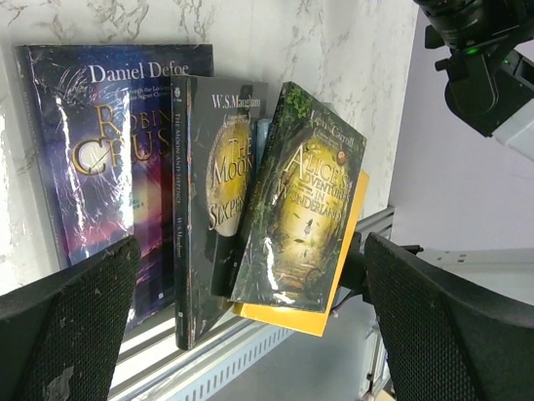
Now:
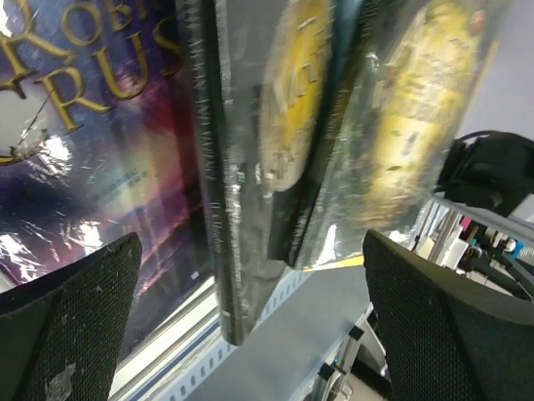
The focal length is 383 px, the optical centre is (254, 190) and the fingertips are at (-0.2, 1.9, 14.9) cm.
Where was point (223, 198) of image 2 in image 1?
[184, 216]
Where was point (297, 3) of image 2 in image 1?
[227, 128]
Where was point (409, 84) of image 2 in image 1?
[301, 185]
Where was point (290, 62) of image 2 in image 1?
[224, 156]
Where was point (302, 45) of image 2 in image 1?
[231, 150]
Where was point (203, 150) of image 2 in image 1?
[176, 186]
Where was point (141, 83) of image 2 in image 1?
[149, 154]
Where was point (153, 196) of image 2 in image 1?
[144, 220]
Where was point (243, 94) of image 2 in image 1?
[197, 158]
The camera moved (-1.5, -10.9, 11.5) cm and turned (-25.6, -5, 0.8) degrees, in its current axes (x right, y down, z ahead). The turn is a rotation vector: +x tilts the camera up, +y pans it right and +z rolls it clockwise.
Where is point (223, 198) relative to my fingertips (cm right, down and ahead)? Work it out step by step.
Match in image 1: (184, 216)
Lens distortion: small
With the camera's turn undone = (184, 216) rotated by (25.6, 5, -0.8) degrees = (214, 39)
Disparity in y = 39 - 198 = -159 px
Pixels from centre = 39 - 190 = -151 px
Depth = (focal length * move down - pixels from centre * move ahead) / disparity = (383 * (-10.9) - (-151) * 11.5) / (-159) = (-4174.7 - (-1736.5)) / (-159) = -2438.2 / (-159) = 15.3 cm
Right of the camera = (x - centre x) * depth / focal length = (223 - 254) * 15.3 / 383 = -1.2 cm
Down from the camera = (y - centre y) * depth / focal length = (198 - 190) * 15.3 / 383 = 0.3 cm
From the fingertips = (right, down, depth) - fingertips = (-1.2, 0.3, 15.3) - (-0.2, 1.9, 14.9) = (-1.0, -1.6, 0.4) cm
If I closed now, would that point be between the fingertips? maybe
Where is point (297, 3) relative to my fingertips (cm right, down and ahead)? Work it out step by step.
Match in image 1: (227, 128)
Lens distortion: small
With the camera's turn undone = (227, 128) rotated by (25.6, 5, -0.8) degrees = (257, -75)
Disparity in y = -75 - 3 = -78 px
Pixels from centre = -75 - 190 = -265 px
Depth = (focal length * move down - pixels from centre * move ahead) / disparity = (383 * (-10.9) - (-265) * 11.5) / (-78) = (-4174.7 - (-3047.5)) / (-78) = -1127.2 / (-78) = 14.5 cm
Right of the camera = (x - centre x) * depth / focal length = (297 - 254) * 14.5 / 383 = 1.6 cm
Down from the camera = (y - centre y) * depth / focal length = (3 - 190) * 14.5 / 383 = -7.1 cm
From the fingertips = (right, down, depth) - fingertips = (1.6, -7.1, 14.5) - (-0.2, 1.9, 14.9) = (1.8, -9.0, -0.4) cm
If I closed now, would that point be between the fingertips? no
